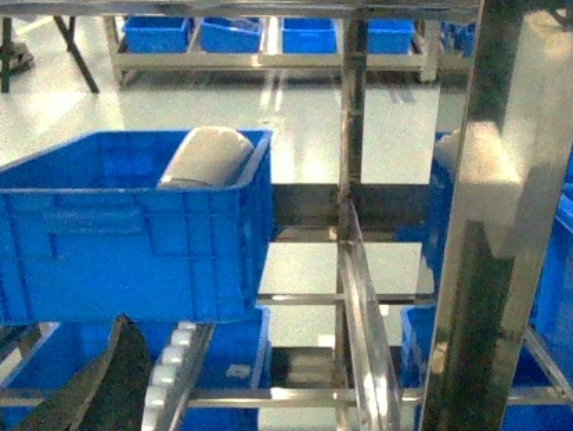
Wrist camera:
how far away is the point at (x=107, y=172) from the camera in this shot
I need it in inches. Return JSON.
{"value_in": 41.5}
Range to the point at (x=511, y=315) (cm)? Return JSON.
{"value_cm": 21.7}
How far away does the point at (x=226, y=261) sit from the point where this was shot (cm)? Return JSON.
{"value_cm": 64.2}
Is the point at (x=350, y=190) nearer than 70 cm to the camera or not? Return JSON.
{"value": false}
